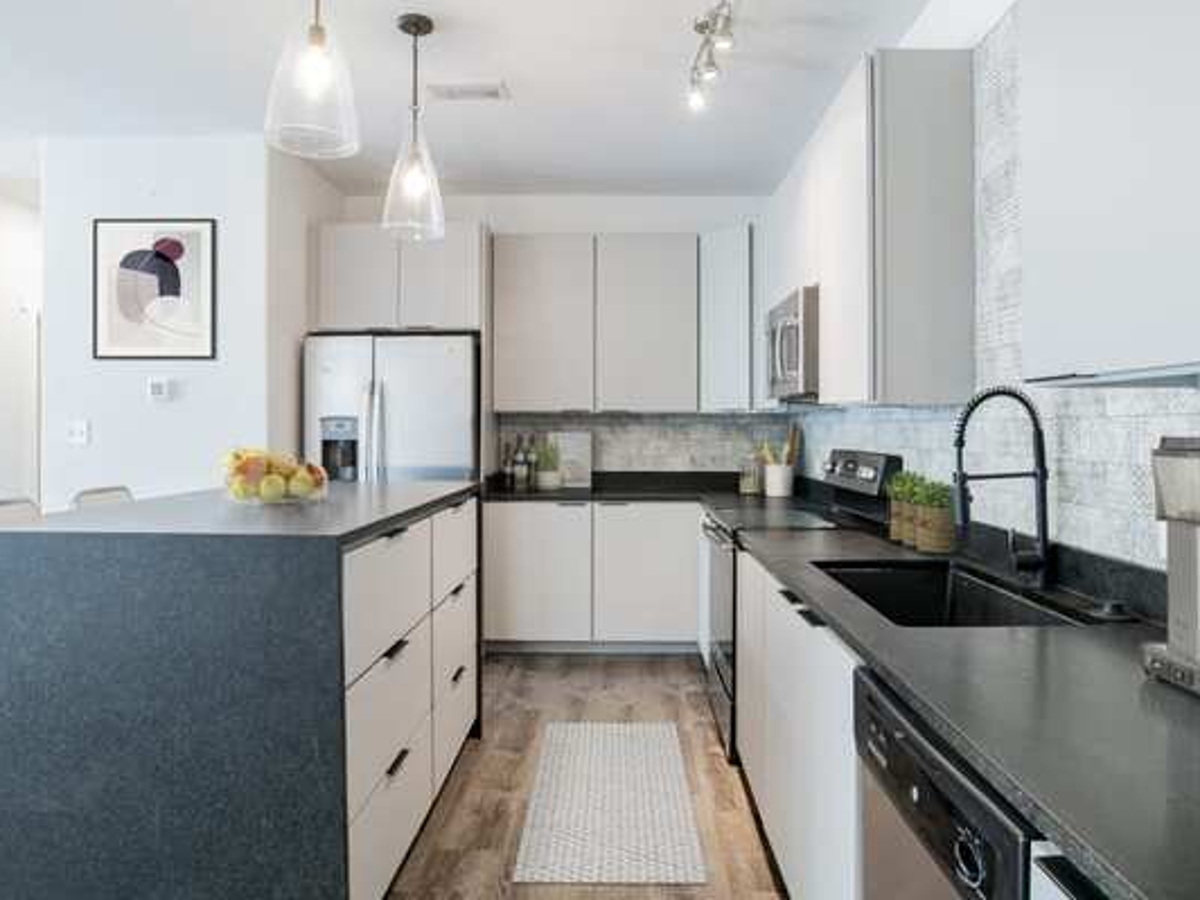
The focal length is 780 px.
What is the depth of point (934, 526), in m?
2.174
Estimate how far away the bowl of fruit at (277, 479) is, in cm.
214.6
